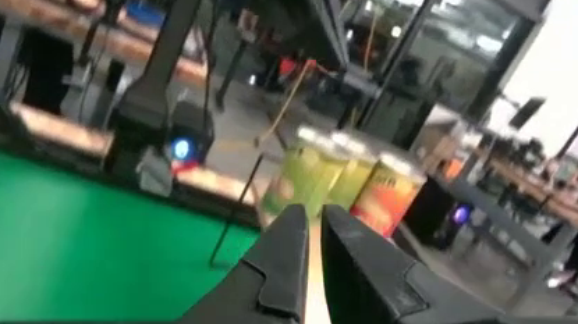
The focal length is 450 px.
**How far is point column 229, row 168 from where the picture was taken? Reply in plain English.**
Roughly 3.13m from the viewpoint.

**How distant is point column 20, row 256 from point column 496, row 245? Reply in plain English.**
That's roughly 3.57m.

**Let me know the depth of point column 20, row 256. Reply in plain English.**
Roughly 0.49m.

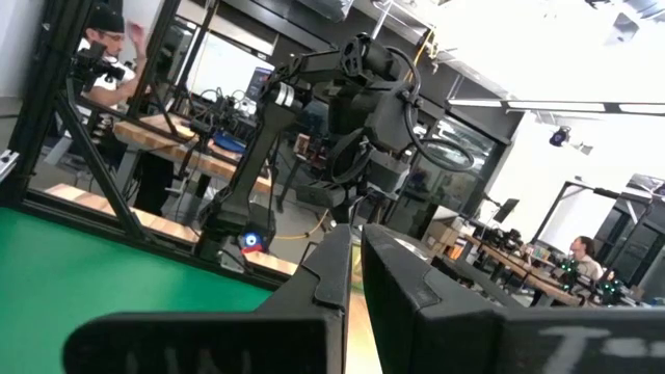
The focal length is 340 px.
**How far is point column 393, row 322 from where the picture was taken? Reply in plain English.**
Roughly 0.07m from the viewpoint.

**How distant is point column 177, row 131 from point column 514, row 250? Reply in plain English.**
That's roughly 3.34m.

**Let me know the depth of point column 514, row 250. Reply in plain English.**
Roughly 3.47m.

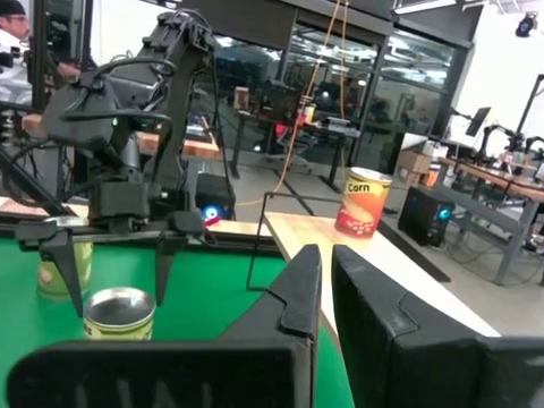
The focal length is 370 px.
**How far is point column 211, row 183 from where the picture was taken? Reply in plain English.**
Roughly 2.38m from the viewpoint.

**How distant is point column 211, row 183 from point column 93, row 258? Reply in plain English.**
That's roughly 1.74m.

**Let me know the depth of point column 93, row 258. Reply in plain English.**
Roughly 0.65m.

